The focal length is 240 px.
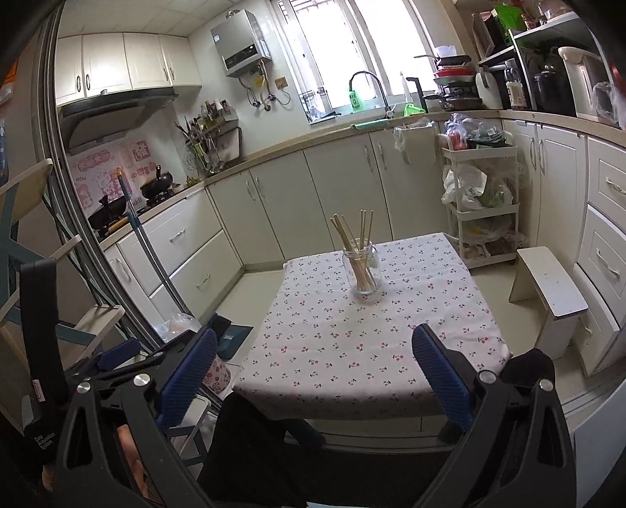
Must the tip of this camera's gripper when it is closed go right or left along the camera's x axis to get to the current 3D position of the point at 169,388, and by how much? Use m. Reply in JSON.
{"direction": "left", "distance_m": 0.053}

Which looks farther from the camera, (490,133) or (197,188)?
(197,188)

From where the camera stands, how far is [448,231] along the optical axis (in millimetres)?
1239

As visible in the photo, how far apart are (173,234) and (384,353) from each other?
1.32 meters

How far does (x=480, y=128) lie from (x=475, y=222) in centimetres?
47.8

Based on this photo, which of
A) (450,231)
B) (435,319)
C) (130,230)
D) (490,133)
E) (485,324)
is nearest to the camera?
(485,324)

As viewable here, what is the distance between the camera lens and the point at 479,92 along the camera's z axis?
0.87 metres

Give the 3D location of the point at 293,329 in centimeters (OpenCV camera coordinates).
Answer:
(-4.8, 15.4, 53.6)

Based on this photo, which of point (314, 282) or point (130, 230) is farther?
point (130, 230)

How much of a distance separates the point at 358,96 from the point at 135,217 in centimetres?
162.5

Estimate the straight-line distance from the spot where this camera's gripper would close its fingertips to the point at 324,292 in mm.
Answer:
503

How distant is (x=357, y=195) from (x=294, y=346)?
1.02 m

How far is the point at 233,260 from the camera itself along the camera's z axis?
1.73 meters

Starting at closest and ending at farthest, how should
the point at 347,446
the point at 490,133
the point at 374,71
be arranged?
the point at 347,446 → the point at 490,133 → the point at 374,71

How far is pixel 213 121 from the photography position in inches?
63.17

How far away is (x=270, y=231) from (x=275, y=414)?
130.8cm

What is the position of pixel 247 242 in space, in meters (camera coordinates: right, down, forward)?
(-0.490, -0.143, 1.701)

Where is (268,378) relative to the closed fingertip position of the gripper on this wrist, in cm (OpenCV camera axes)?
(-9.0, 18.9, 29.5)

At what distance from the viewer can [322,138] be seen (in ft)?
3.84

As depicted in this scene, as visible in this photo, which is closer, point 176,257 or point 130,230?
point 130,230

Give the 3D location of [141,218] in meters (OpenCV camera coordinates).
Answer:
(-0.920, -0.232, 1.027)

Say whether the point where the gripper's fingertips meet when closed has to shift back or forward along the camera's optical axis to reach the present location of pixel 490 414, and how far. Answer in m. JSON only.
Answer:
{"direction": "back", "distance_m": 0.081}

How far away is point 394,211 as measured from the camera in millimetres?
1287

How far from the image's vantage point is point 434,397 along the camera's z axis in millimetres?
302

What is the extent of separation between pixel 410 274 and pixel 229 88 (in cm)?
201.5

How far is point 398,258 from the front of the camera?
0.65 m

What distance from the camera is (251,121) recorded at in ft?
5.54
